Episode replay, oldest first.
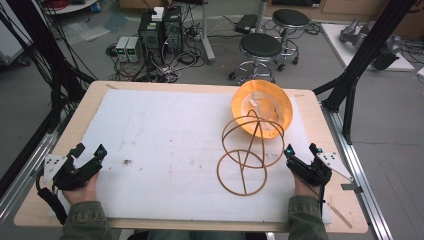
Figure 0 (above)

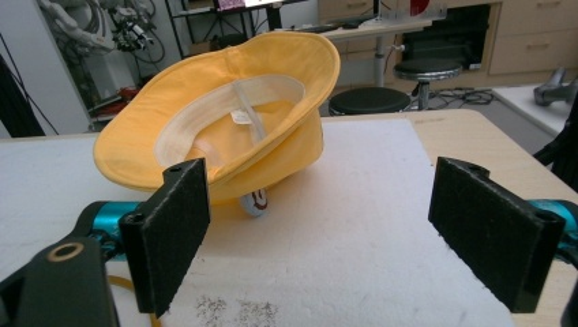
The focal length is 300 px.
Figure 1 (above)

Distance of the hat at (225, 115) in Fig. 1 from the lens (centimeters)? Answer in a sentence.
Relative to the camera, the hat at (225, 115) in Fig. 1 sits at a depth of 33.1 cm.
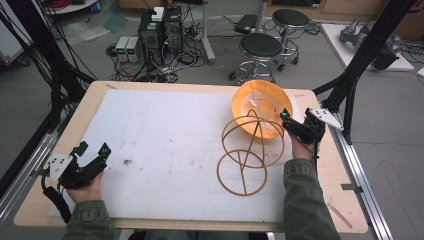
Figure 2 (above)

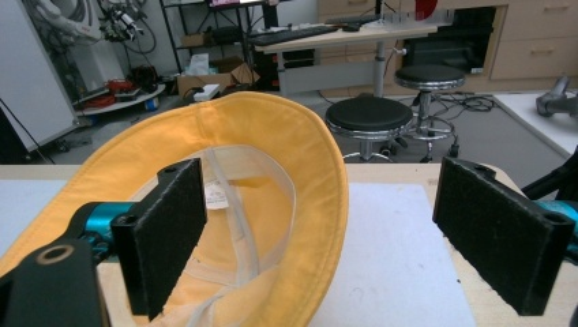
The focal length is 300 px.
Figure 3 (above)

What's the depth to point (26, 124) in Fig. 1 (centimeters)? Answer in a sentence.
Point (26, 124) in Fig. 1 is at a depth of 121.9 cm.
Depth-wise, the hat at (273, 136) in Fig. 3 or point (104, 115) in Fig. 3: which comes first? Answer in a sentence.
Between the hat at (273, 136) in Fig. 3 and point (104, 115) in Fig. 3, the lens is nearest to the hat at (273, 136) in Fig. 3.
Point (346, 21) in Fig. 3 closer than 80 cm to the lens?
no
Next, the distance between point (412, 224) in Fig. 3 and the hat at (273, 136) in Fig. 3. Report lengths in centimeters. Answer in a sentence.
Measured point to point, point (412, 224) in Fig. 3 and the hat at (273, 136) in Fig. 3 are 15.7 cm apart.
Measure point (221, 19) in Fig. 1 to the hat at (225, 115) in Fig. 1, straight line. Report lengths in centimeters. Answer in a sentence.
The Euclidean distance from point (221, 19) in Fig. 1 to the hat at (225, 115) in Fig. 1 measures 324.9 cm.
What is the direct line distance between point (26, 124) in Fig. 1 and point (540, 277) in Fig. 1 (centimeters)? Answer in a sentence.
The real-world distance between point (26, 124) in Fig. 1 and point (540, 277) in Fig. 1 is approximately 163.6 cm.
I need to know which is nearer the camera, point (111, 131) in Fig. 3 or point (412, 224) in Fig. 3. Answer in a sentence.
Weighing point (111, 131) in Fig. 3 against point (412, 224) in Fig. 3 for camera distance, the nearer is point (412, 224) in Fig. 3.
